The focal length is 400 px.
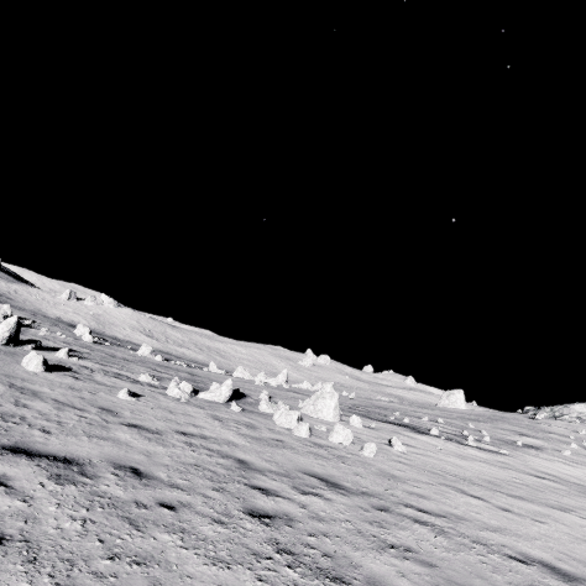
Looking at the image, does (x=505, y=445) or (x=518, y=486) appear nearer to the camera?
(x=518, y=486)

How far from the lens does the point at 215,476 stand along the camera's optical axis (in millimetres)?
6991

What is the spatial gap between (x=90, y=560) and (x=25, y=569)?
1.91 ft

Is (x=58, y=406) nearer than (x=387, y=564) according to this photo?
No

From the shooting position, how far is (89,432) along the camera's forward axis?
771 cm

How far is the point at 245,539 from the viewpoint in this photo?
4978 mm

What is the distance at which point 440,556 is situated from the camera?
602 centimetres

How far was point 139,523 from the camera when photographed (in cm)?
468

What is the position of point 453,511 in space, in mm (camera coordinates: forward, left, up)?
(8378, -3438, -4754)

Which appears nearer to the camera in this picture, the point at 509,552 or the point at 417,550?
the point at 417,550

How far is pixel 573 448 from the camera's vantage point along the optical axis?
74.2 feet

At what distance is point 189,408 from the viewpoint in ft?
40.6

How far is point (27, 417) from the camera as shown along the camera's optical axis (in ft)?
25.1

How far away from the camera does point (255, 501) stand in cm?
632

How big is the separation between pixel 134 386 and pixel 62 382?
2.70 m

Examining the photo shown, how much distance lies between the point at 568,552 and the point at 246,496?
21.5 ft

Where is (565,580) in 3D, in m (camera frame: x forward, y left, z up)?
(6.34, -4.44, -4.73)

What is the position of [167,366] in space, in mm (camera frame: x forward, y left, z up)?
(25288, 8259, -4941)

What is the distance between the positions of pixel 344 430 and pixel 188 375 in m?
12.2

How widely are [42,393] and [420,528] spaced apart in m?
9.37

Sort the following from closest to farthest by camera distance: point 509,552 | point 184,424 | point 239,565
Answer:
point 239,565, point 509,552, point 184,424

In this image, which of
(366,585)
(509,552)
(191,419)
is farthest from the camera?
(191,419)

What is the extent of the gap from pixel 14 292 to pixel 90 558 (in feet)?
267
